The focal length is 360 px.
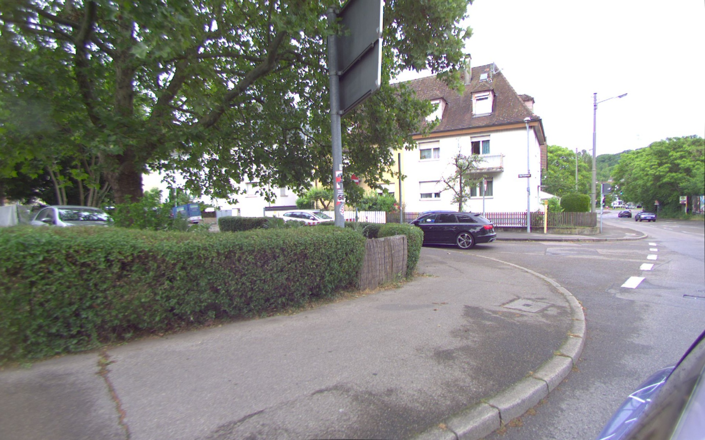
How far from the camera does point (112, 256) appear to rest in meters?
3.28

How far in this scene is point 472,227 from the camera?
14.4m

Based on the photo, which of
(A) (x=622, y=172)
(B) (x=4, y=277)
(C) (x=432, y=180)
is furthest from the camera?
(A) (x=622, y=172)

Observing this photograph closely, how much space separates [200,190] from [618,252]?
14.9m

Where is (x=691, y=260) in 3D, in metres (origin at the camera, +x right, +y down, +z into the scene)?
(10.57, 1.33, 11.19)

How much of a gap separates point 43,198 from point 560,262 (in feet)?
81.1

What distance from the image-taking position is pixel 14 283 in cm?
293

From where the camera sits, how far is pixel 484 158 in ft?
72.2

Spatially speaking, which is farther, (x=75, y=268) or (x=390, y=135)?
(x=390, y=135)

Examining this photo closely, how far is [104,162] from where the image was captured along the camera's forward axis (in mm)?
6990

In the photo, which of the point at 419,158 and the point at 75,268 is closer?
the point at 75,268

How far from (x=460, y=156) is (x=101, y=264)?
71.3 ft

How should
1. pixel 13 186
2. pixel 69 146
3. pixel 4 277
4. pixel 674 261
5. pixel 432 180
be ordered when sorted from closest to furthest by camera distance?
pixel 4 277, pixel 69 146, pixel 674 261, pixel 13 186, pixel 432 180

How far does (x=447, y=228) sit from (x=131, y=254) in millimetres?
12806

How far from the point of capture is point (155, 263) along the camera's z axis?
381 centimetres

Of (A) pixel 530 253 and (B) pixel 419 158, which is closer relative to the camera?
(A) pixel 530 253

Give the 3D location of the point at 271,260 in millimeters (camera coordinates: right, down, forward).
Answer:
(-965, 552, 4620)

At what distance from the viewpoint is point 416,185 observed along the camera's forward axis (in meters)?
27.8

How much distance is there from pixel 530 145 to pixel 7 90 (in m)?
25.1

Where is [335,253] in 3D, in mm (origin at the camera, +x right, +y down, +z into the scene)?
(-175, 514, 5168)

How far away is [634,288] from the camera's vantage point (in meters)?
7.27

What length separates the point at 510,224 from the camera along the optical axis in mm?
24607

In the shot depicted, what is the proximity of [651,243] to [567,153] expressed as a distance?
204ft
